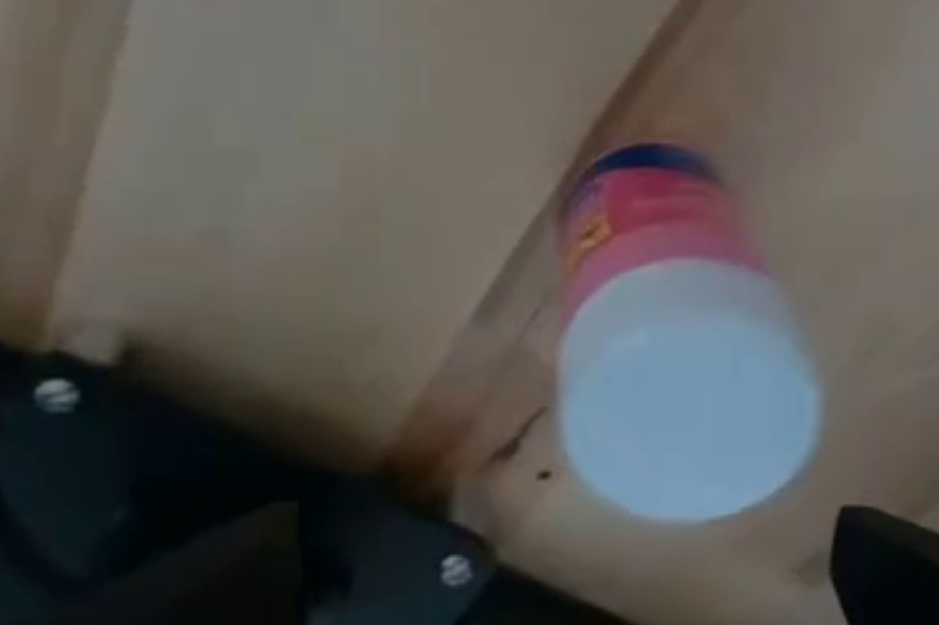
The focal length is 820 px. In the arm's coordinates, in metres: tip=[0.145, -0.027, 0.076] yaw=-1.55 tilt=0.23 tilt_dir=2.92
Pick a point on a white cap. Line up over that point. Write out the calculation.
White cap: at (686, 342)
Going straight down, the gripper lands at: (577, 463)
Offset right in the image: about 0.014 m
Offset up in the image: about 0.021 m
Image right, in the arm's axes = (cos(yaw), sin(yaw)) = (cos(-1.55), sin(-1.55)) = (0.021, -1.000)
Image up, in the arm's axes = (-sin(yaw), cos(yaw)) = (1.000, 0.021)
Move = offset right * image right + offset up * image up = 0.014 * (0.021, -1.000) + 0.021 * (1.000, 0.021) = (0.021, -0.014) m
Goal = tip + move = (0.145, -0.027) + (0.021, -0.014) = (0.166, -0.041) m
Length of the move = sqrt(0.021^2 + (-0.014)^2) = 0.025 m
Lined up before moving (within 0.02 m)? 0.025 >= 0.02, so no
